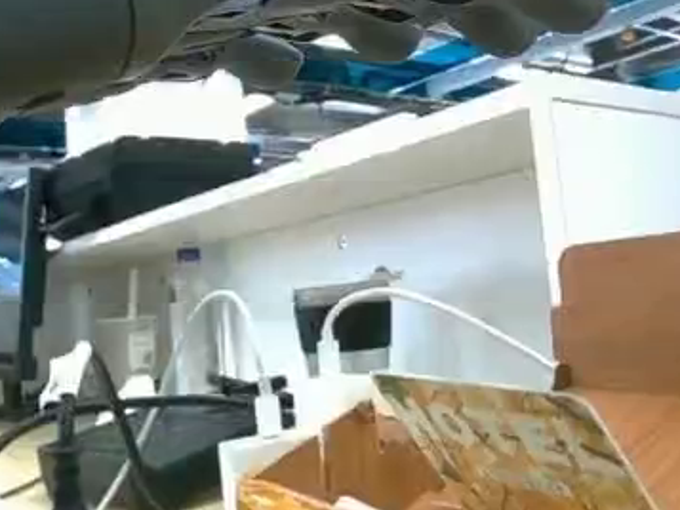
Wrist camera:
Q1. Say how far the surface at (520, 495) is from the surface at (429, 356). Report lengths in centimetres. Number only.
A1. 65.5

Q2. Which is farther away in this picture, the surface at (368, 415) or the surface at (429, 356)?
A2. surface at (429, 356)

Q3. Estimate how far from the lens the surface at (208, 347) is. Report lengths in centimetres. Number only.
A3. 118.6

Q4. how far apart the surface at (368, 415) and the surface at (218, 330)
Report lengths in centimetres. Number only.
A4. 88.4

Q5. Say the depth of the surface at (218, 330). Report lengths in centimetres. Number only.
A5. 117.1

